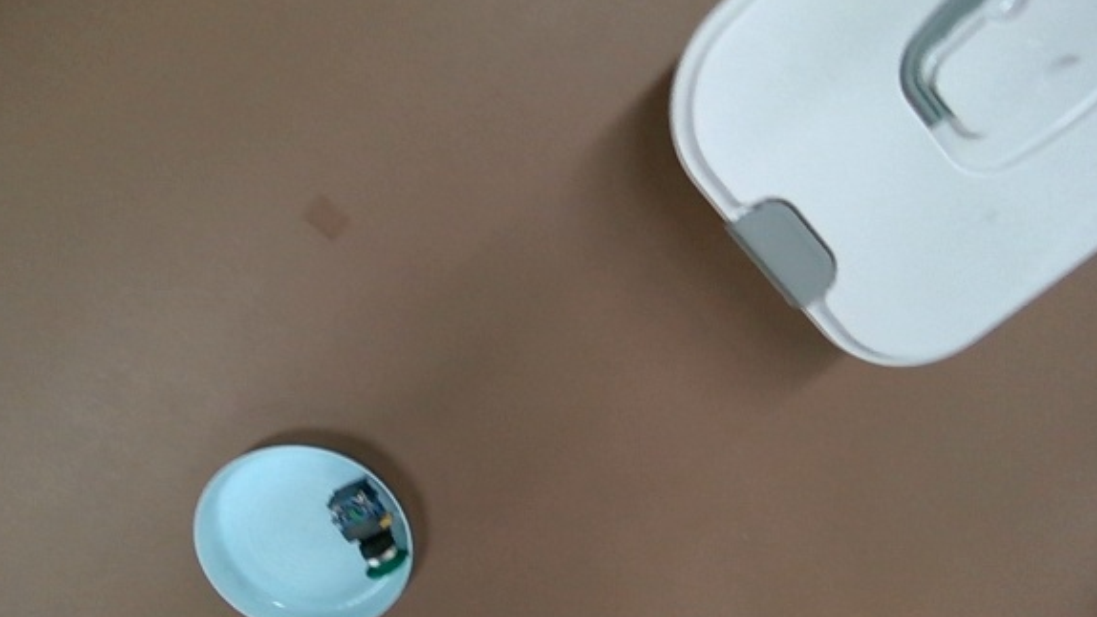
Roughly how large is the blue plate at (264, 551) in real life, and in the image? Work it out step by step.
True size ~ 18.5 cm
Edge pixels: (227, 464), (379, 615)
Apparent size = sqrt((379 - 227)**2 + (615 - 464)**2) = 214 px
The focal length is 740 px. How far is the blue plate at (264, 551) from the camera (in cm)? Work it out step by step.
Distance = focal length * true size / apparent size = 740 * 18.5 / 214 = 64.0 cm
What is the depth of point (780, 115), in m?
0.38
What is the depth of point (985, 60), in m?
0.36
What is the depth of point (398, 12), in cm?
50.2
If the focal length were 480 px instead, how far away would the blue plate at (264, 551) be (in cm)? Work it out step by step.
Distance = focal length * true size / apparent size = 480 * 18.5 / 214 = 41.5 cm
